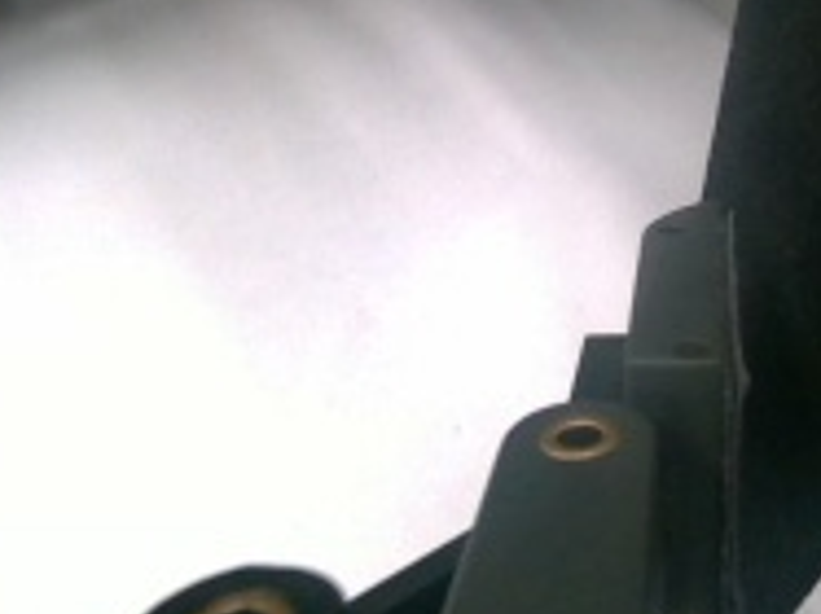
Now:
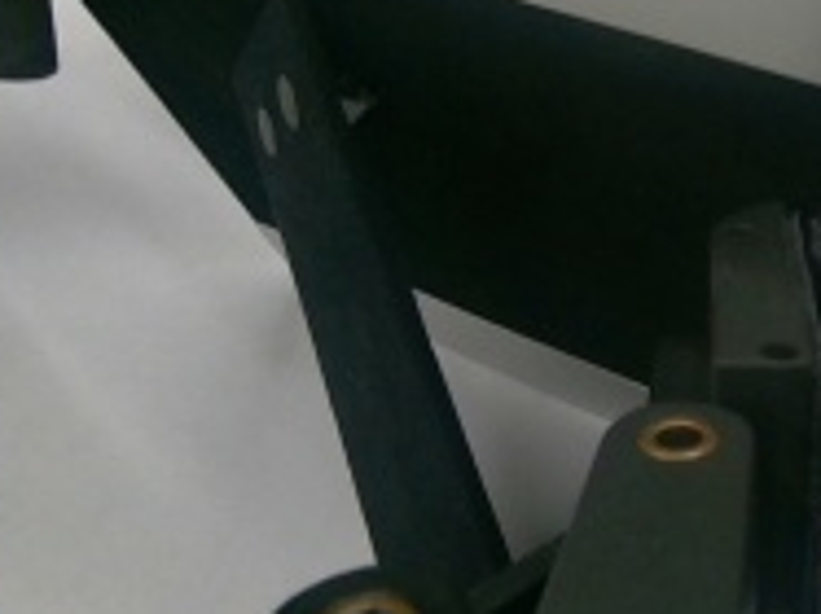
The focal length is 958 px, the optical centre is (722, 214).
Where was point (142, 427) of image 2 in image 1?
[546, 109]
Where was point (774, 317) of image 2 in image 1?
on the gripper
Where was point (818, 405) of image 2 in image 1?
on the gripper
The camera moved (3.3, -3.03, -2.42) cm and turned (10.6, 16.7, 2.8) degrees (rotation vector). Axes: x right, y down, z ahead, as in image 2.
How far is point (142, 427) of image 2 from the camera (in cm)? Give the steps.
Same point in image 1: (546, 109)
Lens distortion: small
Corrected for the turn = (546, 109) rotated by (-10.6, -16.7, -2.8) degrees = (231, 303)
Disparity in y = 303 - 427 = -124 px
Pixels from centre = 303 - 214 = 89 px
Depth = (focal length * move down - pixels from centre * move ahead) / disparity = (958 * (-3.03) - 89 * (-2.42)) / (-124) = (-2902.74 - (-215.38)) / (-124) = -2687.36 / (-124) = 21.7 cm
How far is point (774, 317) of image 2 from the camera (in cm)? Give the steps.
Same point in image 1: it moves with the camera, so can't triangulate
Depth by eye ~ 8.1 cm
